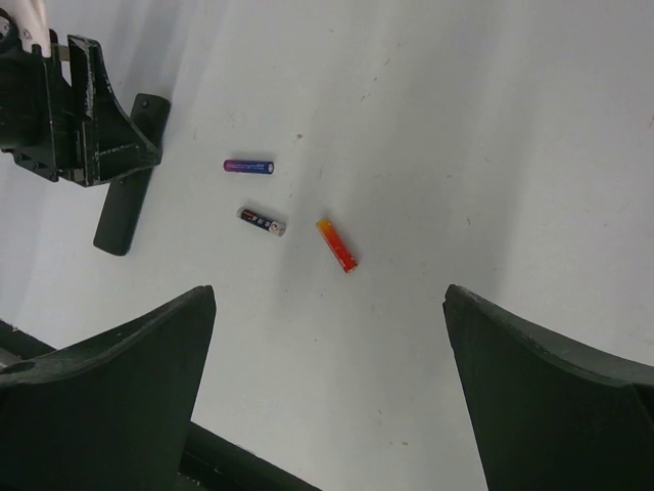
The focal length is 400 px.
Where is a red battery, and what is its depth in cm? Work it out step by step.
Position in the image: (336, 244)
Edge pixels: (320, 219), (353, 269)
Apparent span = sqrt((353 - 320)**2 + (269 - 219)**2) = 60 px
Real span ~ 4.5 cm
Depth = focal length * real span / apparent span = 400 * 4.5 / 60 = 30.0 cm
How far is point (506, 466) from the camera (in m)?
0.098
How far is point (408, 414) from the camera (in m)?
0.264
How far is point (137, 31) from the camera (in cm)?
39.2
